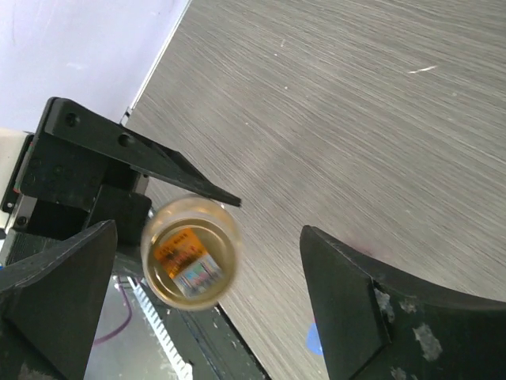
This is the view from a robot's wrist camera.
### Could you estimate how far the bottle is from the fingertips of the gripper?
Looks like 1.0 centimetres.

